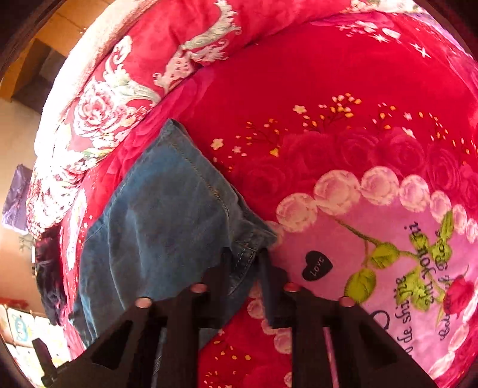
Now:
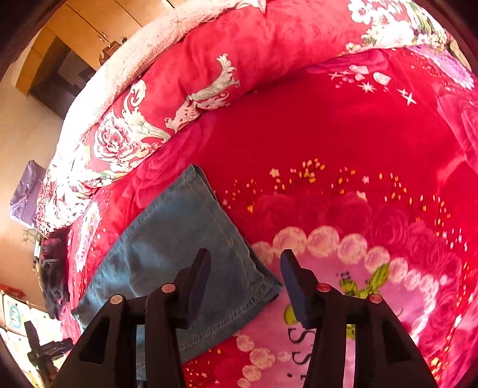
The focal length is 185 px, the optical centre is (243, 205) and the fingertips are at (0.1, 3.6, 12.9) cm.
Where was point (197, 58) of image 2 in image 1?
[192, 5]
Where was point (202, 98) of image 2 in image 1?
[198, 45]
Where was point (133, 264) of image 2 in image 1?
[113, 247]
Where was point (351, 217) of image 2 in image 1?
[405, 155]
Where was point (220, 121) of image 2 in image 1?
[219, 73]
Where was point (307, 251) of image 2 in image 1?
[363, 199]
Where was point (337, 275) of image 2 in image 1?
[405, 228]
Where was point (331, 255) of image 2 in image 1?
[393, 202]
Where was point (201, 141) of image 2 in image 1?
[197, 95]
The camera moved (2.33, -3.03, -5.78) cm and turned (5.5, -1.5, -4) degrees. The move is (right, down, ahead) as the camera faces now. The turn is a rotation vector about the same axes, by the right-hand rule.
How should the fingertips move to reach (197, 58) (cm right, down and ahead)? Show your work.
Match in image 1: (192, 5)
Lens distortion: too large to triangulate
Depth ≈ 19.9 cm
Right of the camera ≈ -6.7 cm
Down from the camera ≈ -21.4 cm
From the fingertips = (right, down, depth) - fingertips = (-6.7, -21.4, 19.9) - (0.1, 3.6, 12.9) = (-6.8, -25.0, 7.0) cm
If I closed now, would that point be between the fingertips? no
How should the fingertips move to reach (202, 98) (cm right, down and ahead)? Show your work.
Match in image 1: (198, 45)
Lens distortion: too large to triangulate
Depth ≈ 25.0 cm
Right of the camera ≈ -6.5 cm
Down from the camera ≈ -17.0 cm
From the fingertips = (right, down, depth) - fingertips = (-6.5, -17.0, 25.0) - (0.1, 3.6, 12.9) = (-6.6, -20.6, 12.1) cm
If I closed now, would that point be between the fingertips? no
